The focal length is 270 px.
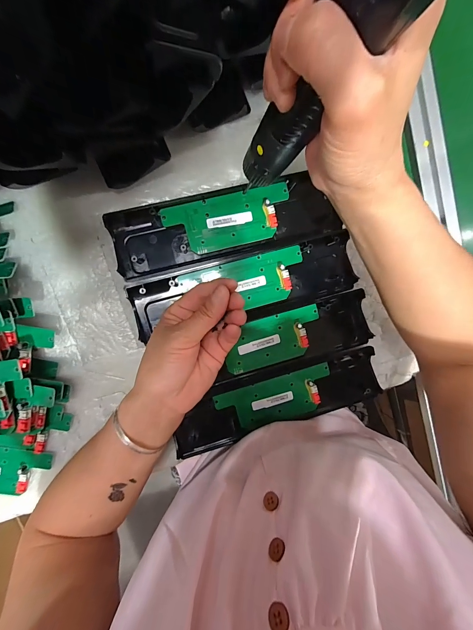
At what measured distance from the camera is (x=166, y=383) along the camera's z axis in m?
0.21

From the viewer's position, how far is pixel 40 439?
28.6 centimetres

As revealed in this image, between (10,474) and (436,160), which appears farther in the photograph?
(436,160)

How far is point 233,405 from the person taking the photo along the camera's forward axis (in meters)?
0.31

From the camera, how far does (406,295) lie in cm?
20.9

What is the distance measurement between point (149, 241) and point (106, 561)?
30.3 cm

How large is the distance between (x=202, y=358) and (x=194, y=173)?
20.1cm

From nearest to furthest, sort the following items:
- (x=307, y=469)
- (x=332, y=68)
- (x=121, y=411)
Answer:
1. (x=332, y=68)
2. (x=307, y=469)
3. (x=121, y=411)

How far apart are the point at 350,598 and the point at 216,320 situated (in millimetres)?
173

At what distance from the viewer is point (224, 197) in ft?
0.94

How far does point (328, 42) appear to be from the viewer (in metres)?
0.10

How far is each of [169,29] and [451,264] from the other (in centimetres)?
25.1

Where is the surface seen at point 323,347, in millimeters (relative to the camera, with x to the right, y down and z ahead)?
(109, 41, 332)

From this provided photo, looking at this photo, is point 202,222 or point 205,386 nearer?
point 205,386

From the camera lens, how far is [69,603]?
0.646 ft

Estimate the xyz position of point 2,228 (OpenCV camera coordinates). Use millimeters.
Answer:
(-236, -87, 268)

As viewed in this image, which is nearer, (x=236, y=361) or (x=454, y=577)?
(x=454, y=577)

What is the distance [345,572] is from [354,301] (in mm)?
251

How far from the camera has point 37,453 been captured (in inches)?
11.29

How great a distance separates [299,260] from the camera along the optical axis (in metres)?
0.30

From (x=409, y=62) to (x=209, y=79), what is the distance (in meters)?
0.15

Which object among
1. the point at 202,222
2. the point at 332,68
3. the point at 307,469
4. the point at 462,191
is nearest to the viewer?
the point at 332,68

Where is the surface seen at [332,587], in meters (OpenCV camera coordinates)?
(0.048, 0.136, 0.132)
